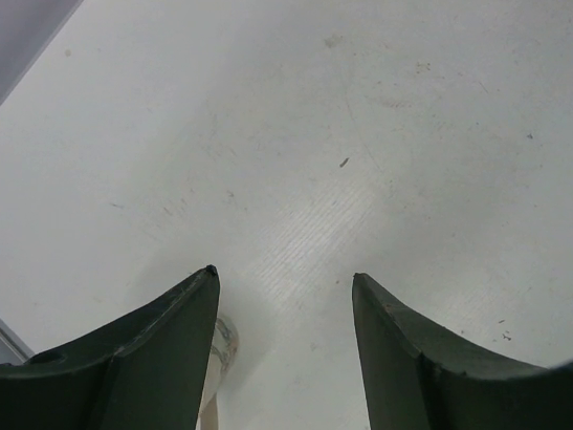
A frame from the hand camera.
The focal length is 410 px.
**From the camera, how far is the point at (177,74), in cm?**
46.2 centimeters

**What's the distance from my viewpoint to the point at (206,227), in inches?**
17.6 inches

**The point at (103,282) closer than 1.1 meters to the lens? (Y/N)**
Y

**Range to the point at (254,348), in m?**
0.430 meters

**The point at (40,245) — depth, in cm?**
47.3 centimeters

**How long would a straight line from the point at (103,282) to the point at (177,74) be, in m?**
0.244 meters

